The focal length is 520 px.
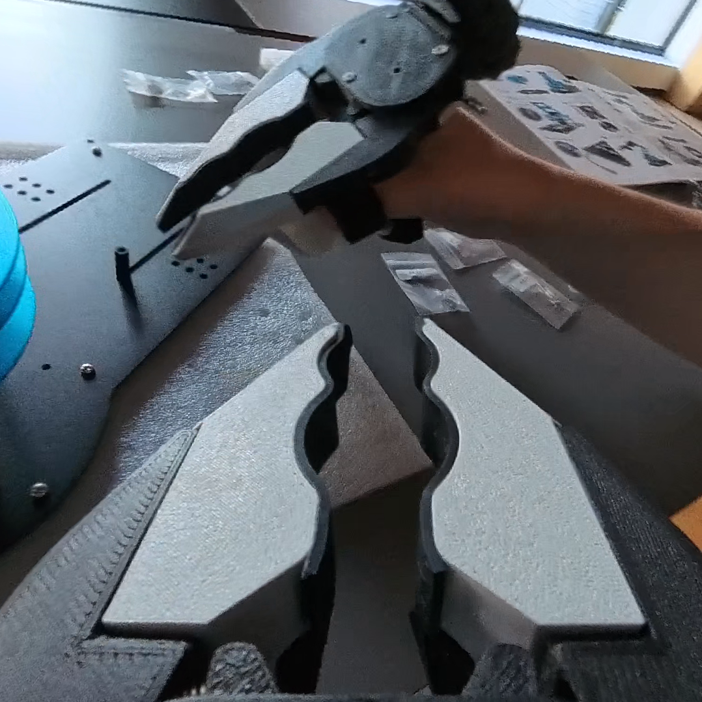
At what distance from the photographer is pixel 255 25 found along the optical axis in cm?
58.0

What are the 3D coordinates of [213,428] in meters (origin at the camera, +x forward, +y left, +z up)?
(0.097, 0.024, -0.014)

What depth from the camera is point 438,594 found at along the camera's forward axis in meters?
0.070

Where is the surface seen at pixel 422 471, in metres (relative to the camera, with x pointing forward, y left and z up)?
(0.240, -0.035, -0.056)

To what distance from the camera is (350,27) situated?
26.4cm

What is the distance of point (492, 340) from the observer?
12.74 inches

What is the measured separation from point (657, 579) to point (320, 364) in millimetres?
73

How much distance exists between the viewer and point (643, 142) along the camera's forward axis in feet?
2.167

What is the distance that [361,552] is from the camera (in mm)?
207

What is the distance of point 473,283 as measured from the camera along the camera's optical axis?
36.1 cm

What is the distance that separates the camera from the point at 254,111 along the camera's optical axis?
0.264 metres

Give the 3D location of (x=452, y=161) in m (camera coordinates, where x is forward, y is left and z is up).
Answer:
(0.270, -0.053, 0.097)

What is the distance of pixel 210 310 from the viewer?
272mm

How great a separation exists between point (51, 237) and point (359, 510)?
20.0 centimetres
